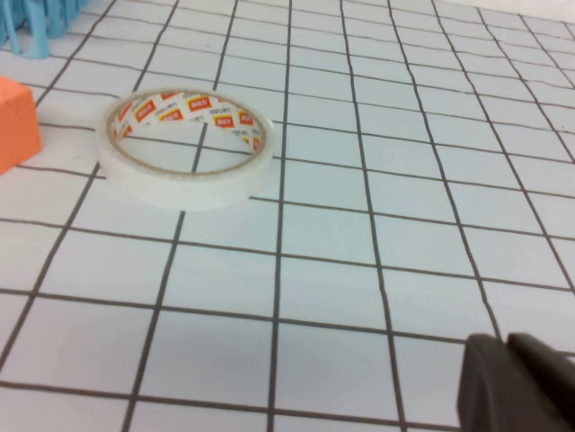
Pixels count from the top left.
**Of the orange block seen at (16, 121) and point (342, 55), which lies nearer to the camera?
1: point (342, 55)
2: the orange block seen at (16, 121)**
2

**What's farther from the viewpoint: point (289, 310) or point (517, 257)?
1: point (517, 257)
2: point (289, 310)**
1

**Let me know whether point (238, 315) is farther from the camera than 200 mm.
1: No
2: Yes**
2

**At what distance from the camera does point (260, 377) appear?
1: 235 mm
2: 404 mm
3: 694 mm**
1

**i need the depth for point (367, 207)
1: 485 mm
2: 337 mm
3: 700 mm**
2

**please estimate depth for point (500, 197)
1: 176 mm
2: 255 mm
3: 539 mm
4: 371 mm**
4

